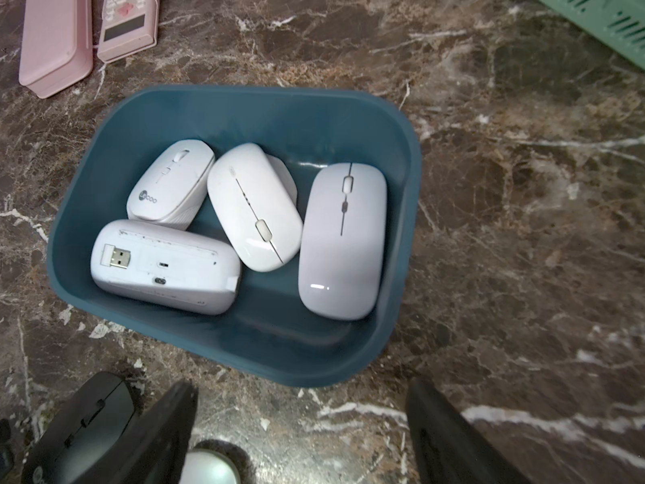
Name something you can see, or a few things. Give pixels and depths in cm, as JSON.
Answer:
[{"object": "dark teal storage box", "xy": [269, 116], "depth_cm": 20.3}, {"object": "white mouse", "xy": [341, 238], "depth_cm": 18.8}]

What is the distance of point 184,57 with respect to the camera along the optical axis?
30.8cm

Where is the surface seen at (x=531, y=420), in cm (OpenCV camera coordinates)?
(12.1, 9.7, 17.1)

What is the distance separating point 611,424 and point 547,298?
0.067 m

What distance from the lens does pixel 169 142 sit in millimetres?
247

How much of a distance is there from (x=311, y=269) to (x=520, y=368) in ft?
0.460

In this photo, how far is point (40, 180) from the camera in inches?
11.42

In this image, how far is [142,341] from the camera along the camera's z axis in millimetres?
218

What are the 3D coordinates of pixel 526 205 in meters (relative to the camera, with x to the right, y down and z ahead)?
(0.141, -0.024, 0.205)

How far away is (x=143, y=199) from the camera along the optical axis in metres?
0.214

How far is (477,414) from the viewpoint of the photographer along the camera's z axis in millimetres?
175

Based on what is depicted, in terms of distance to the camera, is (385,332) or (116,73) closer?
(385,332)

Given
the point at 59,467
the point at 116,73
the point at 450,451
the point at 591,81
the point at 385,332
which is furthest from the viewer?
the point at 116,73

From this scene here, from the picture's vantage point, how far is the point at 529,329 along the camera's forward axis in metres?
0.184

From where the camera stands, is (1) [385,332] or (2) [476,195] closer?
(1) [385,332]

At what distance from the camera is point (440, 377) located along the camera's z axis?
7.19 inches

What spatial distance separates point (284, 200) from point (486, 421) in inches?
7.25

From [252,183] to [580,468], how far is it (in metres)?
0.254
